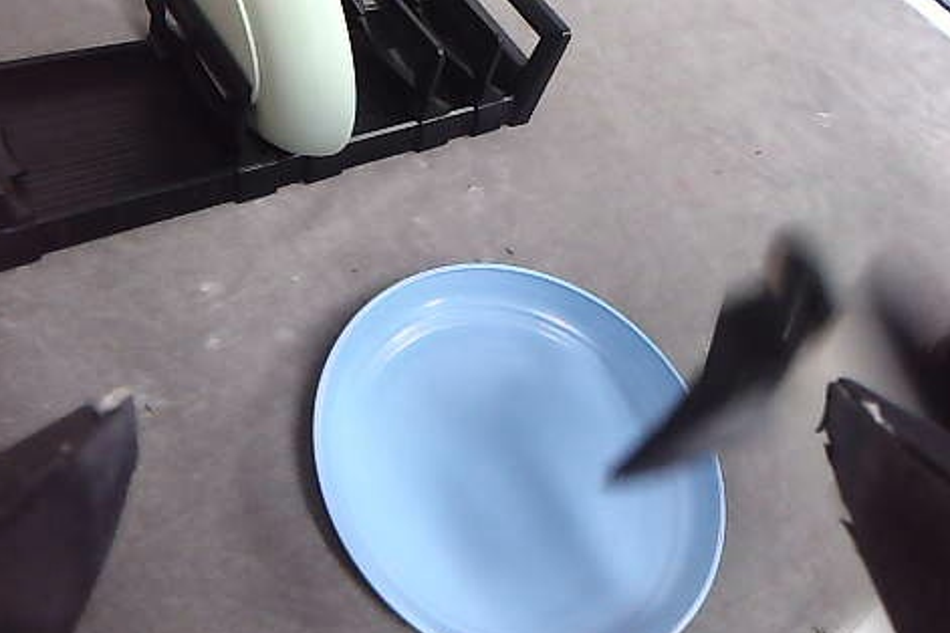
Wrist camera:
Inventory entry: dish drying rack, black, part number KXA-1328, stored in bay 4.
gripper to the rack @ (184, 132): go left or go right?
Going by the photo, left.

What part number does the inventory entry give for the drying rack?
The part number given is KXA-1328.

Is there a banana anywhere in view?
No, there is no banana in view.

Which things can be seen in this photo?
A blue plate, a pale green dish, a black rack, and dark gripper parts can be seen on or above a grey surface.

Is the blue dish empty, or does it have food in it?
The blue dish is empty.

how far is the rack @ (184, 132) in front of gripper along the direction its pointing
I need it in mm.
About 376 mm.

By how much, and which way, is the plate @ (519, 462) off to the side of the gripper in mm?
It's 16 mm right.

